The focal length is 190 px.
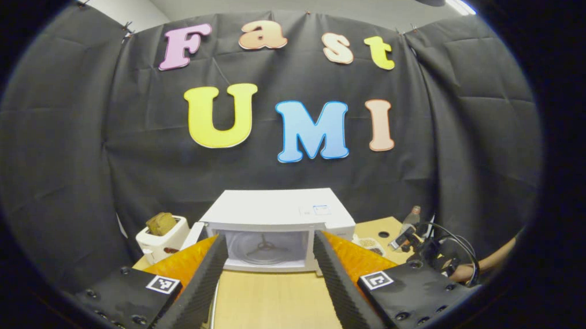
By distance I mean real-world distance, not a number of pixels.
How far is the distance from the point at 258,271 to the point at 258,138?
24.73 inches

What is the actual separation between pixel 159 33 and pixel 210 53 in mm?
428

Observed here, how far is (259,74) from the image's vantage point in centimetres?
77.5

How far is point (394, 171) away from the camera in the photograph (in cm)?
93.6

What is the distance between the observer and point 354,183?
0.926 m

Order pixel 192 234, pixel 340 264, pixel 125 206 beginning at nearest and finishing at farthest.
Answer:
1. pixel 340 264
2. pixel 192 234
3. pixel 125 206

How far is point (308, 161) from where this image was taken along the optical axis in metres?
0.876

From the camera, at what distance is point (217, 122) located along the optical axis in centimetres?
77.2

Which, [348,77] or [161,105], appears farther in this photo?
[348,77]

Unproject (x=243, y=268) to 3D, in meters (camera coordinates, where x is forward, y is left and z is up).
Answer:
(0.544, 0.161, -0.423)

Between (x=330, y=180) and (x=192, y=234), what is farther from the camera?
(x=330, y=180)

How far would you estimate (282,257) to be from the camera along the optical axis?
1.974ft

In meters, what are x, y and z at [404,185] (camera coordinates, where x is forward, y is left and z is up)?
(0.936, -0.659, -0.145)

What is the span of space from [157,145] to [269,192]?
1.892 ft

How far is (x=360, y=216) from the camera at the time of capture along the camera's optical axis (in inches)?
37.50

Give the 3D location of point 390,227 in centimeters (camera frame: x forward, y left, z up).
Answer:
(78.1, -49.4, -35.6)

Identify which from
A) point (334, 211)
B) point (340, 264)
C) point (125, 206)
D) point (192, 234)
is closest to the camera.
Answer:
point (340, 264)

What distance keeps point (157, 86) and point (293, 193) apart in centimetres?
86.3

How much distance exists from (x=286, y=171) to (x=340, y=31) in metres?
1.013

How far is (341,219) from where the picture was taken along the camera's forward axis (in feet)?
1.553

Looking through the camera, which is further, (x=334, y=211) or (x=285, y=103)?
(x=285, y=103)

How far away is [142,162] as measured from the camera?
0.669 meters

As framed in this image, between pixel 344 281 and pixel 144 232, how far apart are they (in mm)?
690
